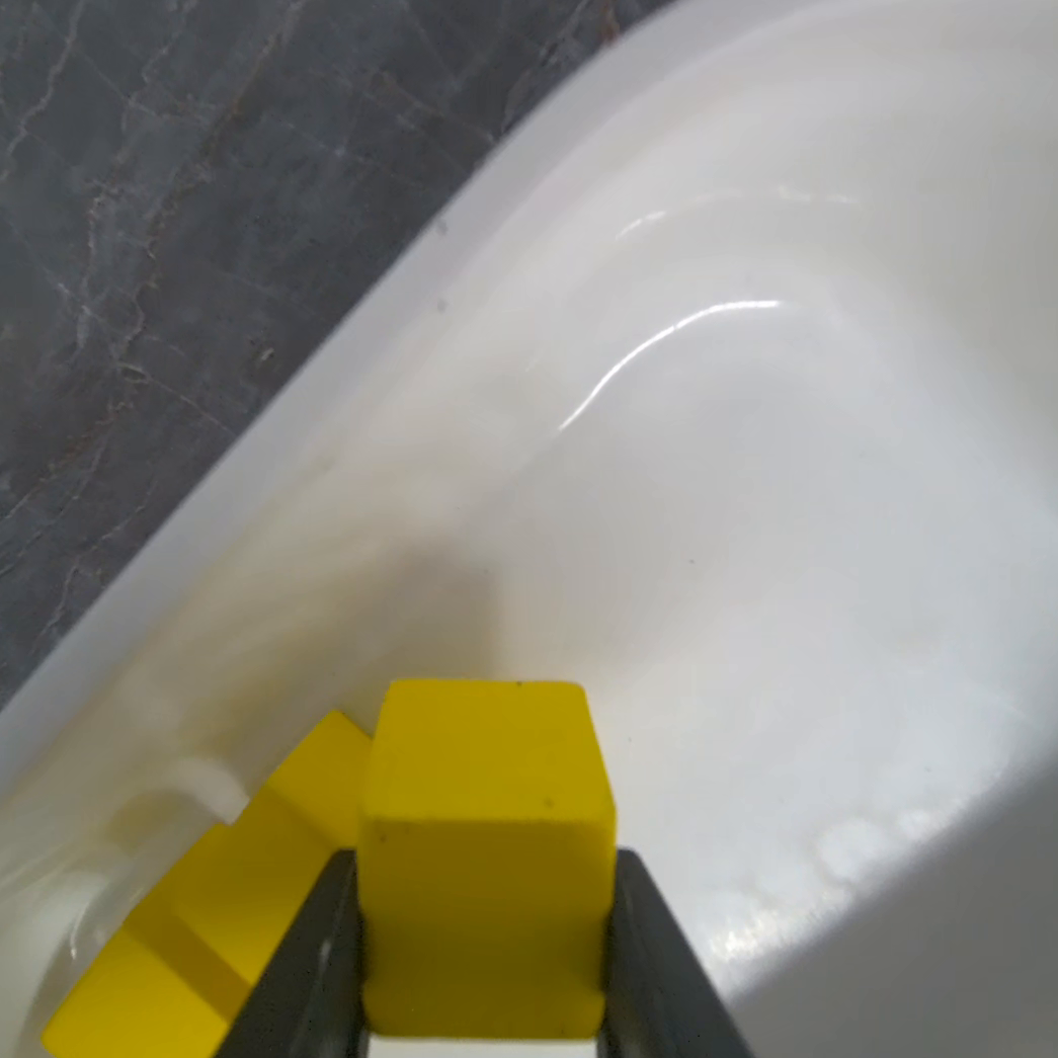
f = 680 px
| camera depth of the white tray (metres) | 0.11 |
| the yellow block near (486,848) range from camera (metres) | 0.08 |
| the yellow block near (486,848) span across (metres) | 0.03 |
